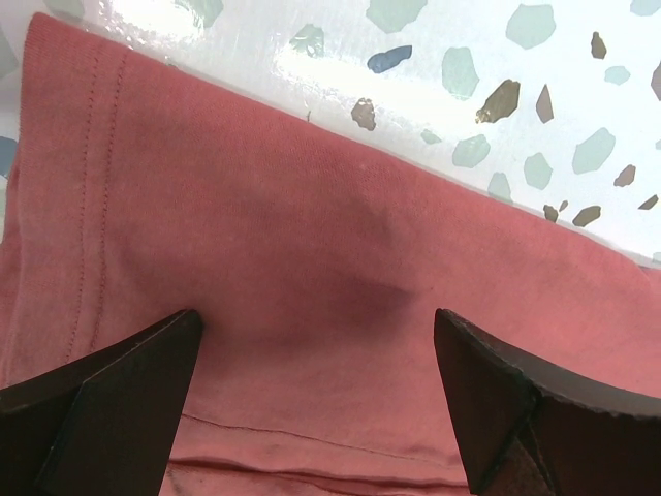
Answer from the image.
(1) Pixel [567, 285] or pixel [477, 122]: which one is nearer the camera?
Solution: That would be pixel [477, 122].
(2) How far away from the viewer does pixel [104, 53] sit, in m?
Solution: The depth is 0.115 m.
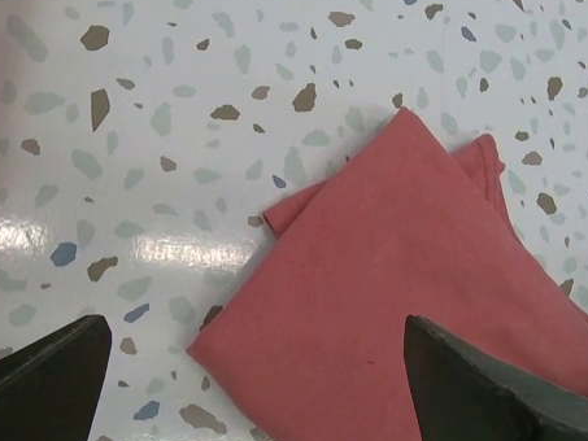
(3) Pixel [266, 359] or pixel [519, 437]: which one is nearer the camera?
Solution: That would be pixel [519, 437].
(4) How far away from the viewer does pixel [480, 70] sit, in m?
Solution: The depth is 0.411 m.
